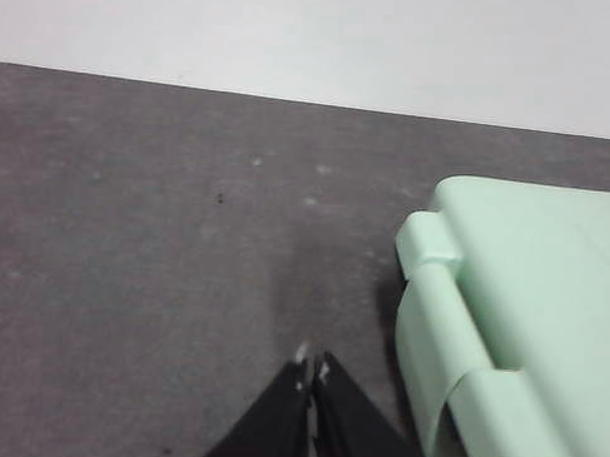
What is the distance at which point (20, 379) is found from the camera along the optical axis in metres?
0.280

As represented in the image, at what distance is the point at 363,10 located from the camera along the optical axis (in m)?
0.662

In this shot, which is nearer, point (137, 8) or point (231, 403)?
point (231, 403)

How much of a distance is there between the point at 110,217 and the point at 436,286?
0.252 meters

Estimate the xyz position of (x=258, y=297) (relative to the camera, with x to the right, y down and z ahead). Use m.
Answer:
(-0.030, 0.044, 0.362)

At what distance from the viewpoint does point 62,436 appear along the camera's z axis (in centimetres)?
25.7

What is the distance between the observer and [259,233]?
0.428 m

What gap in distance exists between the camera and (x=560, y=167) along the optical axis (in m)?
0.646

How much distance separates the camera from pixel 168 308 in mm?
341

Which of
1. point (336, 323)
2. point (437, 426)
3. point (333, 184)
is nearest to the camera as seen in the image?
point (437, 426)

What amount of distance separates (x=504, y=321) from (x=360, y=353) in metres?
0.109

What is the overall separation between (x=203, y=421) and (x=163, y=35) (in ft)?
1.691

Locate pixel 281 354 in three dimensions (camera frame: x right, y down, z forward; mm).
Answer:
(-13, 72, 321)

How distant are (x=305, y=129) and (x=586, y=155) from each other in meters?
0.347

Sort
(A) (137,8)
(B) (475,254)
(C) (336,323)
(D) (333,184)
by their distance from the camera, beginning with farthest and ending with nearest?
1. (A) (137,8)
2. (D) (333,184)
3. (C) (336,323)
4. (B) (475,254)

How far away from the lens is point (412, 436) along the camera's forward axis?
28.3 cm

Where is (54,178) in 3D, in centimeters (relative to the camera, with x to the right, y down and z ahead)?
(-19.7, -3.9, 45.3)

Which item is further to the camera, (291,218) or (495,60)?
(495,60)

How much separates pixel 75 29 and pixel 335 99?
1.019 feet

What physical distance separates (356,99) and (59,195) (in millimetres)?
404

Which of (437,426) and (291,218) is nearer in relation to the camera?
(437,426)

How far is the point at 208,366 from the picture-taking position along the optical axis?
305 millimetres

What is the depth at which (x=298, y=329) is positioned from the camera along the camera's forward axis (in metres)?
0.341
